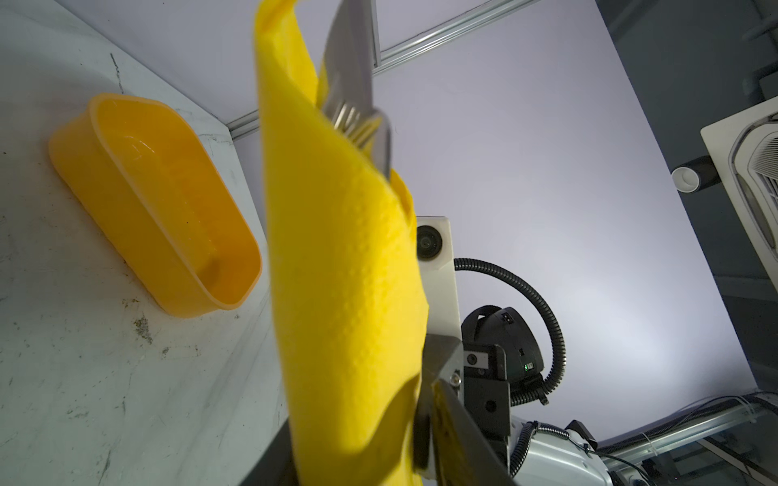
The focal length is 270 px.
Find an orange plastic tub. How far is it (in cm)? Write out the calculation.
Pixel: (131, 159)
Endpoints: (111, 242), (213, 166)
Apparent span = √((213 - 111)² + (242 - 166)²) = 127 px
Real span ≈ 16.3 cm
Depth = focal length × real span / apparent span = 270 × 16.3 / 127 = 34.7 cm
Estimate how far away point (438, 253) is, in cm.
17.4
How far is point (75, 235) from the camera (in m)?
0.256
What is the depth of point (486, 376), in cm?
17.3
